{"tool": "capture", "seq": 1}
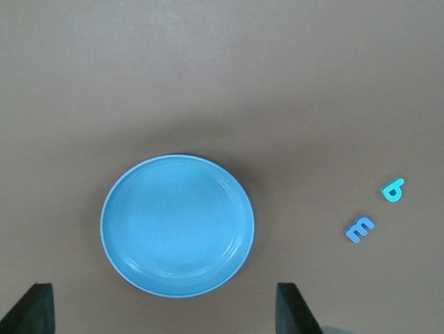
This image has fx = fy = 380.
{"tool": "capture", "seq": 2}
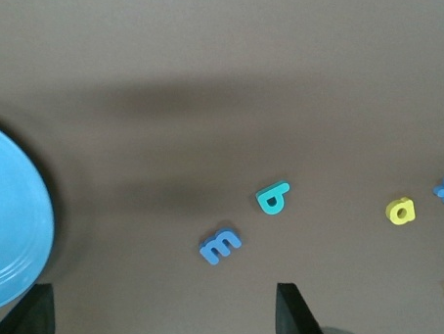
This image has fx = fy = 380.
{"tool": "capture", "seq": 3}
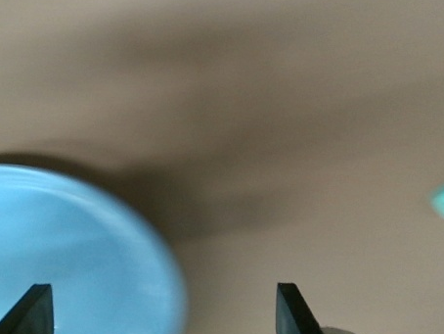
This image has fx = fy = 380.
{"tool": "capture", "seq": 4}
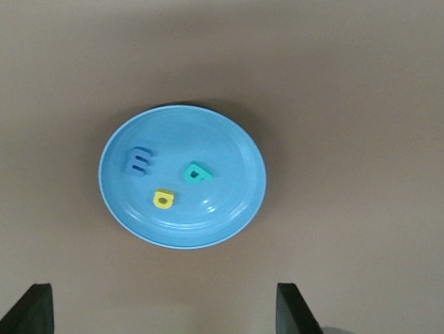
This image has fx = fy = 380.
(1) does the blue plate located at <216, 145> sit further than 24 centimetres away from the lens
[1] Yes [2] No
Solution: 1
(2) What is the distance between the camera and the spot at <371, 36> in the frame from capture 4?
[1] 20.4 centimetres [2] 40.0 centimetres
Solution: 2
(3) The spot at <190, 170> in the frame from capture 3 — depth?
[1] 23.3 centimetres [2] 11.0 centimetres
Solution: 1
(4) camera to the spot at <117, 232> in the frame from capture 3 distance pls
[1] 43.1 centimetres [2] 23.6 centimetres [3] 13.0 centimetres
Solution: 2
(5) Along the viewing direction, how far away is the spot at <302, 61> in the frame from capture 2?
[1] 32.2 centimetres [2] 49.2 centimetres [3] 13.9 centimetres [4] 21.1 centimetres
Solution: 1
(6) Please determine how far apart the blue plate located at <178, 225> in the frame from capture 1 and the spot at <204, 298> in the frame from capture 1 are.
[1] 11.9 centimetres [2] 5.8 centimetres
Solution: 1
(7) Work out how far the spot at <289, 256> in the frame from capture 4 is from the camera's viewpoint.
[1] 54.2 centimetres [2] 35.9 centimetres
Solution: 1
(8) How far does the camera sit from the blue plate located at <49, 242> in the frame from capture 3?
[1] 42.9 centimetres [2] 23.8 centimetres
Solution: 2
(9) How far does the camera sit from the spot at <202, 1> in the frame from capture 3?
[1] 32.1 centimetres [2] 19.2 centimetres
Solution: 2
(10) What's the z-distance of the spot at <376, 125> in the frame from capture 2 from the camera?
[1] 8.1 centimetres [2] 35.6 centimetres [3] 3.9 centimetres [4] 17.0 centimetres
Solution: 2
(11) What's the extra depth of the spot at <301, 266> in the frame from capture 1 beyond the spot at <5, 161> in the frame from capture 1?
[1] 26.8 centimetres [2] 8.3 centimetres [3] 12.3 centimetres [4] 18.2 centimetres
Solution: 2
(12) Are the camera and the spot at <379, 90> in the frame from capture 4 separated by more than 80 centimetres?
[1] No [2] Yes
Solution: 1
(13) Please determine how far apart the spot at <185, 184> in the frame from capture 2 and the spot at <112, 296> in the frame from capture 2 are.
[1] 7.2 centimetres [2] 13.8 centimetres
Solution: 2
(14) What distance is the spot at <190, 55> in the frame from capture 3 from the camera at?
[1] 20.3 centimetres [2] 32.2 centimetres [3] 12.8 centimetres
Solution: 1
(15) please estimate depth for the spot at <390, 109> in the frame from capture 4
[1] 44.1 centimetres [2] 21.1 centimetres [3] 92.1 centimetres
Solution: 1
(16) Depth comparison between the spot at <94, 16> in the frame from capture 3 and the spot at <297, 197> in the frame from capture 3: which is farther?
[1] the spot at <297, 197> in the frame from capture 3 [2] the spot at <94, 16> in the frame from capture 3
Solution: 1
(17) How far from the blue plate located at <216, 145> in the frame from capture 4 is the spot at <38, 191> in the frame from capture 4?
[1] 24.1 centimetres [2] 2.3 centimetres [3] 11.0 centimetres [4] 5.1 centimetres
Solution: 1
